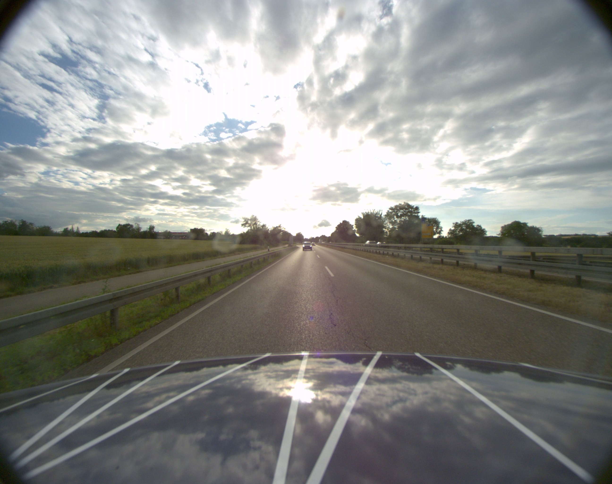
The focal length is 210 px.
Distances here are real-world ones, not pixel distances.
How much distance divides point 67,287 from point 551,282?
2039 cm

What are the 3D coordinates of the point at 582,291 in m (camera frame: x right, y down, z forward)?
(8.31, 1.43, 6.49)

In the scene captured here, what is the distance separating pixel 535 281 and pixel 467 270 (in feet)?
9.49

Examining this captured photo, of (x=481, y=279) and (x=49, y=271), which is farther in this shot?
(x=49, y=271)

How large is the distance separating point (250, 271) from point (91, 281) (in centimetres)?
839

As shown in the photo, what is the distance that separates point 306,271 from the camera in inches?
479

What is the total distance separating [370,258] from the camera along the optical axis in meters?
18.5

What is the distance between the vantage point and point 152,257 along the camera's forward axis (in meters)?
17.6

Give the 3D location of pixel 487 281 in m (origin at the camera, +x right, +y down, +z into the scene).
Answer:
(6.42, 1.33, 7.66)

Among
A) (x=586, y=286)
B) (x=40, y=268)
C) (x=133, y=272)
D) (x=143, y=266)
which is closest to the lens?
(x=586, y=286)

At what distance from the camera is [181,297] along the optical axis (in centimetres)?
628

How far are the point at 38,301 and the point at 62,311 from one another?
9.39 feet

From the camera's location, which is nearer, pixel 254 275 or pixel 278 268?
pixel 254 275

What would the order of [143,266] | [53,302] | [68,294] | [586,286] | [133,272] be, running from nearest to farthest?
[586,286], [53,302], [68,294], [133,272], [143,266]

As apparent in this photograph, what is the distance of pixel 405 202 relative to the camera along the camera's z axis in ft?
156

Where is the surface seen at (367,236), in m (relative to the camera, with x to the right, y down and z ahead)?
(21.15, -2.80, 75.47)

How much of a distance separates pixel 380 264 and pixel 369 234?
172ft

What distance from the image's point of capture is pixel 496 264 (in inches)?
359

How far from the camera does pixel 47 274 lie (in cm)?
1044

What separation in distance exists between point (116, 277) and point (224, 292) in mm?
10170

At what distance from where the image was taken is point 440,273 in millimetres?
9828

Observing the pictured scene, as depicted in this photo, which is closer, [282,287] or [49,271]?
[282,287]

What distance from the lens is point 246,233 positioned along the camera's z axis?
6451 cm
